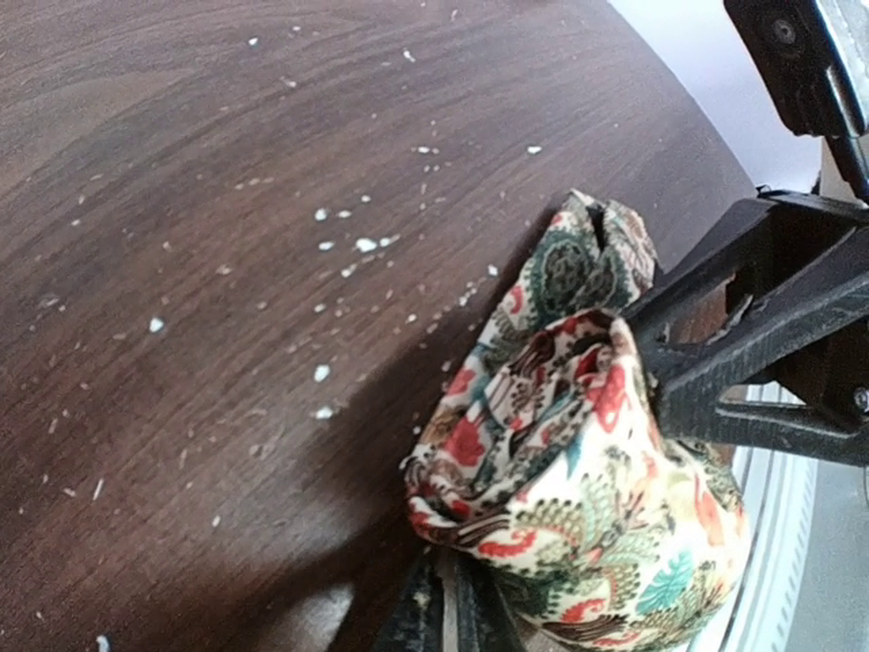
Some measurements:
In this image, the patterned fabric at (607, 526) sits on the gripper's right.
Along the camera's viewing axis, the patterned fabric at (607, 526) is 69 mm out.
